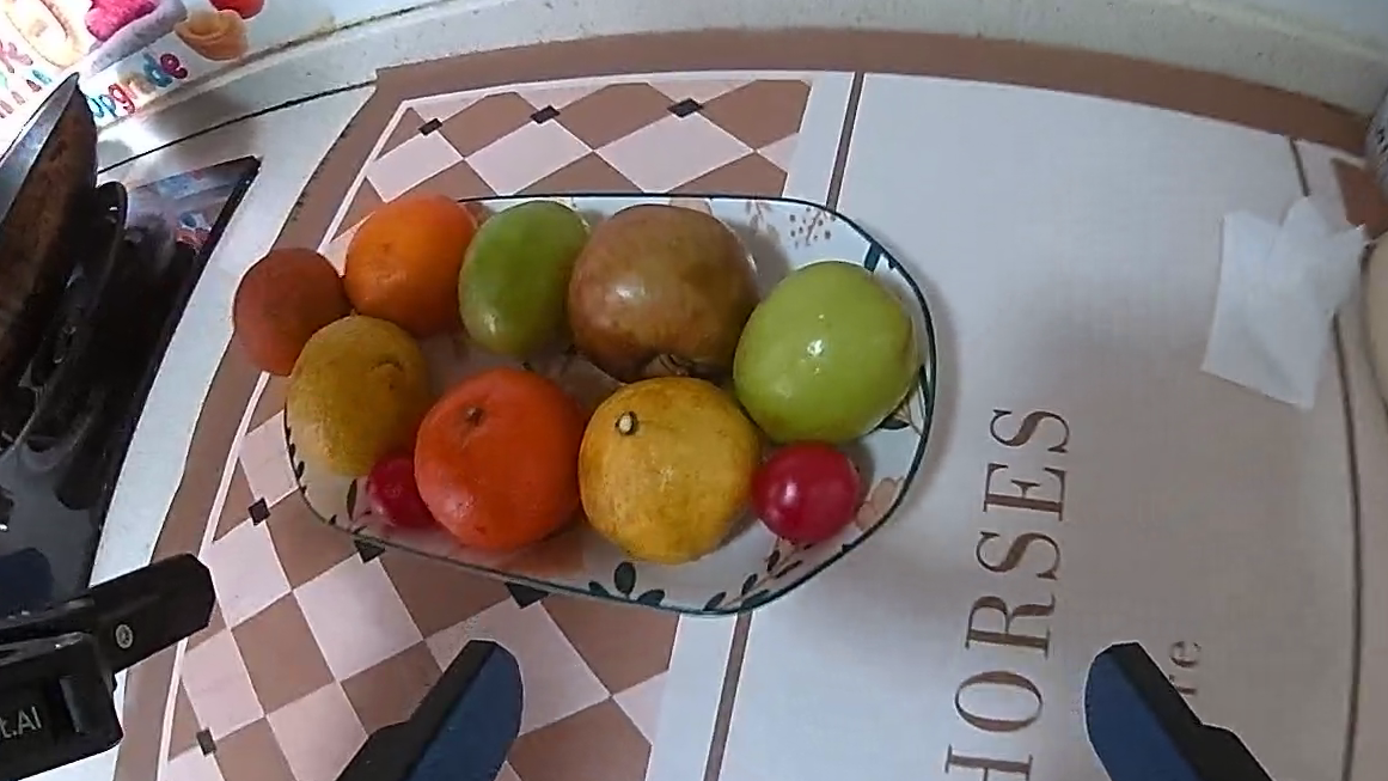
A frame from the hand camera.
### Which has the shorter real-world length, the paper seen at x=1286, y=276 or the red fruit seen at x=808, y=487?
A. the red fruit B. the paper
A.

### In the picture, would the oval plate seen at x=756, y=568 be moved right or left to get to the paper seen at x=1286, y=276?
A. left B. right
B.

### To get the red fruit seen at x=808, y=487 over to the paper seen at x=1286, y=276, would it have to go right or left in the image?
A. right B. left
A.

